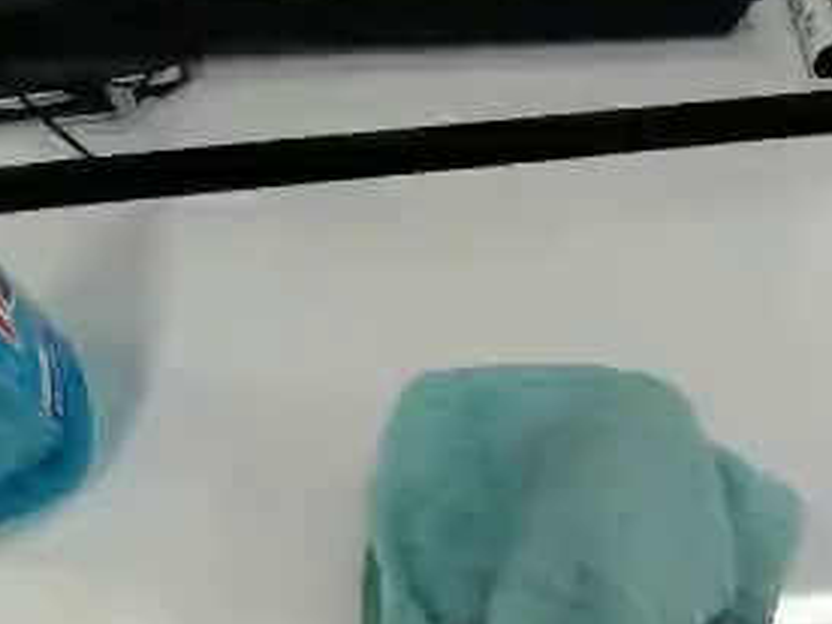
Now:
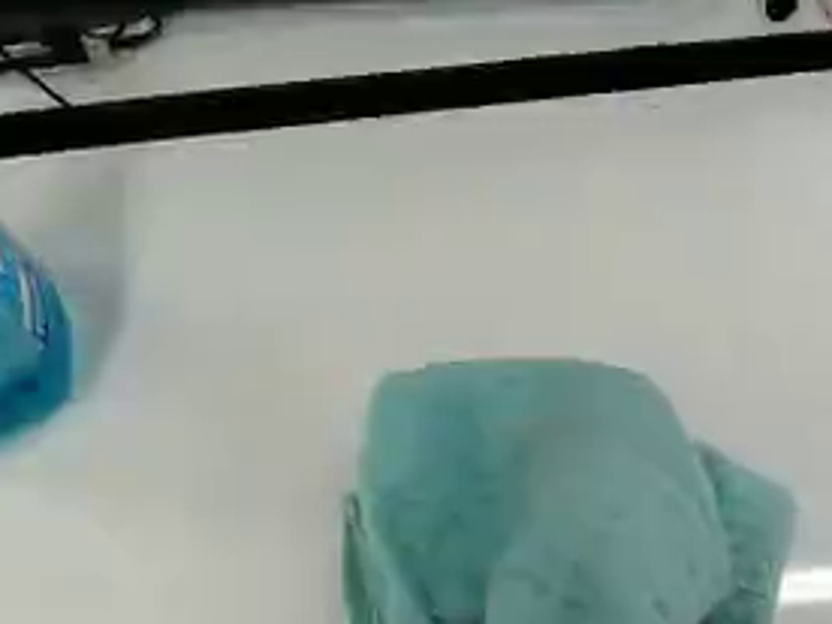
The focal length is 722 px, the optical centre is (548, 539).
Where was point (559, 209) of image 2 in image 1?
[601, 276]
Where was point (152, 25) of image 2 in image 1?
[178, 74]
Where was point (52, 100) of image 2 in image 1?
[75, 151]
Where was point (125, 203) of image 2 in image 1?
[146, 263]
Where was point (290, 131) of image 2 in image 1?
[321, 187]
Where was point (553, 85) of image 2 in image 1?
[592, 142]
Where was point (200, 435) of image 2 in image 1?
[224, 520]
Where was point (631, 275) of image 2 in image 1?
[678, 350]
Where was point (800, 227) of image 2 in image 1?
out of view
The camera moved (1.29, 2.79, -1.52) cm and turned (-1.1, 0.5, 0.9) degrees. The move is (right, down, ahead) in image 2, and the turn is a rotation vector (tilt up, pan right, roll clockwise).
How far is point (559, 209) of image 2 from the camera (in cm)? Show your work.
Same point in image 1: (601, 276)
Lens distortion: small
Corrected for the turn = (601, 276) rotated by (1.1, -0.5, -0.9) degrees = (591, 260)
Parallax in y = 260 − 209 = 51 px
Pixels from centre = 260 − 539 = -279 px
Depth = (focal length × move down − pixels from centre × move ahead) / parallax = (722 × 2.79 − (-279) × (-1.52)) / 51 = (2014.38 − 424.08) / 51 = 1590.3 / 51 = 31.2 cm
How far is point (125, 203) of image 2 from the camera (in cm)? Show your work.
Same point in image 1: (146, 263)
Lens distortion: small
Corrected for the turn = (146, 263) rotated by (1.1, -0.5, -0.9) degrees = (130, 252)
Parallax in y = 252 − 203 = 49 px
Pixels from centre = 252 − 539 = -287 px
Depth = (focal length × move down − pixels from centre × move ahead) / parallax = (722 × 2.79 − (-287) × (-1.52)) / 49 = (2014.38 − 436.24) / 49 = 1578.14 / 49 = 32.2 cm
